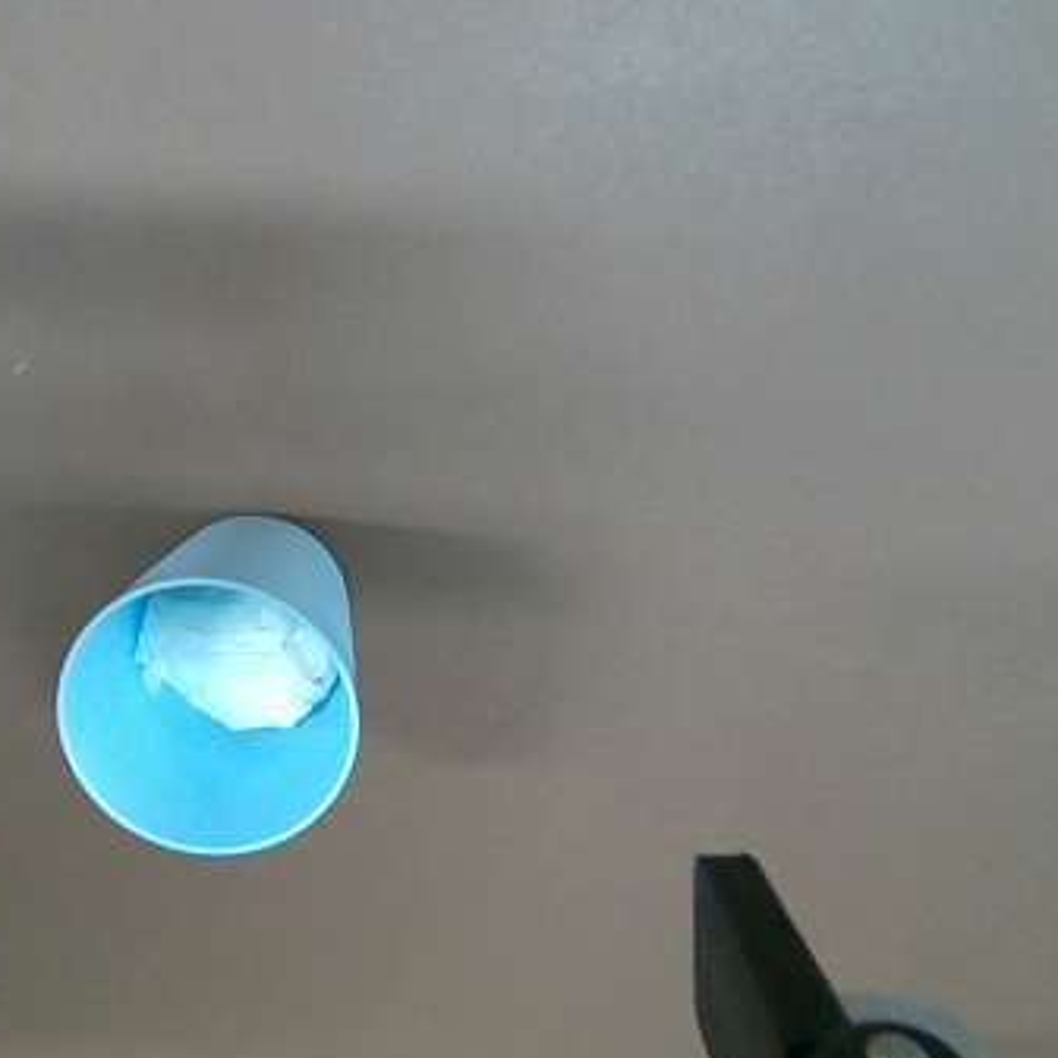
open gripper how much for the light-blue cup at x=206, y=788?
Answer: ~0.081 m
